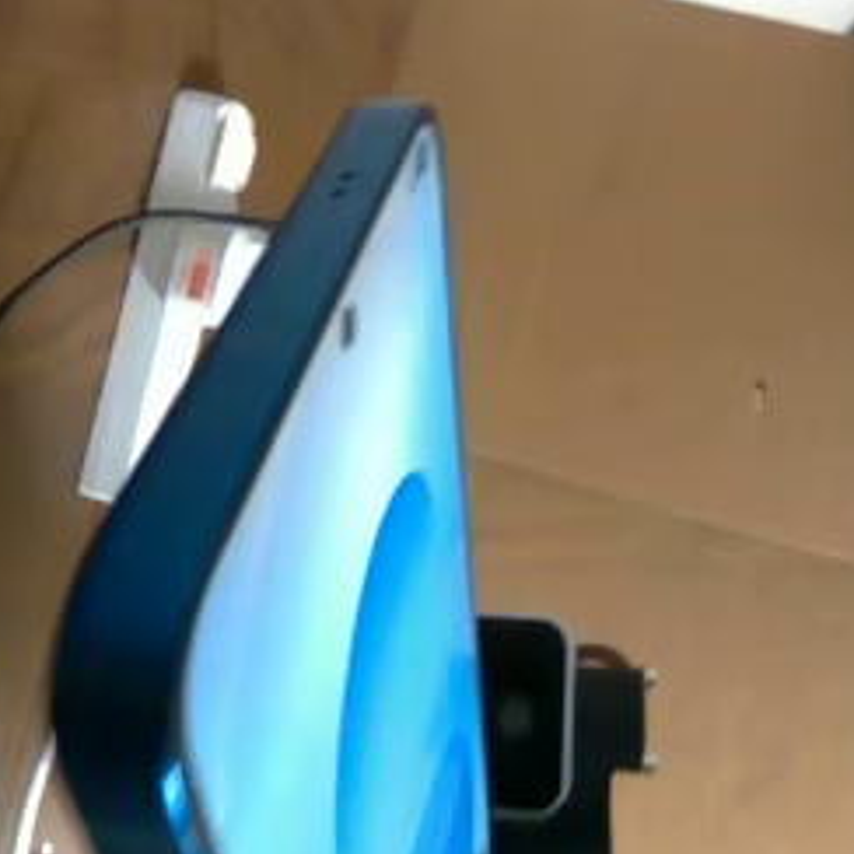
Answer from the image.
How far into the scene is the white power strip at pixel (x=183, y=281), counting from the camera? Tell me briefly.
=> 542 millimetres from the camera.
